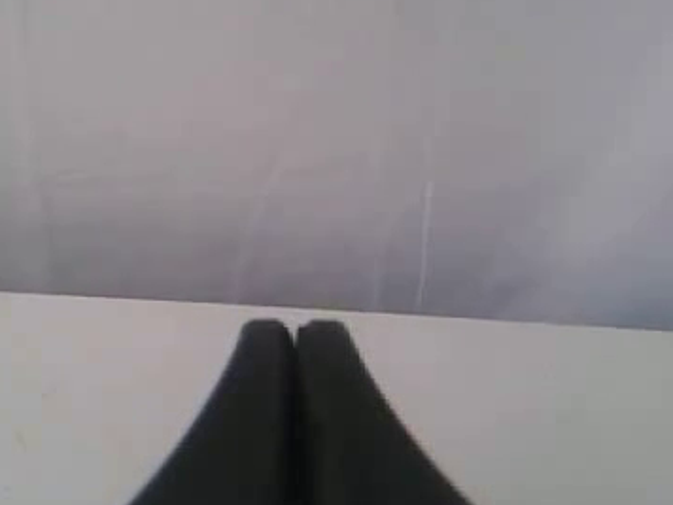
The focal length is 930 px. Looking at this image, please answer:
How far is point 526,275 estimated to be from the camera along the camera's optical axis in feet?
2.617

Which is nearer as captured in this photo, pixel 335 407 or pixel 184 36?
pixel 335 407

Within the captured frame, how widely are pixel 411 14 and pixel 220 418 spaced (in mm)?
606

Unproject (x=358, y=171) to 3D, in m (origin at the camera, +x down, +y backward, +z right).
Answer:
(-0.065, -0.743, 0.018)

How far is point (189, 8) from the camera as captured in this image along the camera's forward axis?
26.14 inches

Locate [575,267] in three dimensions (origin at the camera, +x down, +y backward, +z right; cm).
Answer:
(1.1, -79.3, 19.7)

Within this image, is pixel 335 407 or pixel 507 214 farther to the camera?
pixel 507 214

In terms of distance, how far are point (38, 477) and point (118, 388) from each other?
9.0 cm

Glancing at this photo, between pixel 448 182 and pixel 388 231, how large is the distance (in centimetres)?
6.6

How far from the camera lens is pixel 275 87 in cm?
70.1

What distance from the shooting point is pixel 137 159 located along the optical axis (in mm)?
739

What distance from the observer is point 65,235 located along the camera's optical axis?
78.1 centimetres

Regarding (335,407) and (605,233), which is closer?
(335,407)

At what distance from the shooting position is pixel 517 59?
0.688 meters

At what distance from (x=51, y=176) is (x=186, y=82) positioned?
145mm

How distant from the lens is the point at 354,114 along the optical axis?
0.714 m

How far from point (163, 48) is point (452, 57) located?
21.7 centimetres

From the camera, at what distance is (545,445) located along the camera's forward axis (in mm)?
646

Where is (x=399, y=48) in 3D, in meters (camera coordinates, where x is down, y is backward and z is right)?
(-0.151, -0.683, 0.048)

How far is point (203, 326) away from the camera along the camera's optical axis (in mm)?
729

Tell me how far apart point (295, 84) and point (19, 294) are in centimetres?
28.2
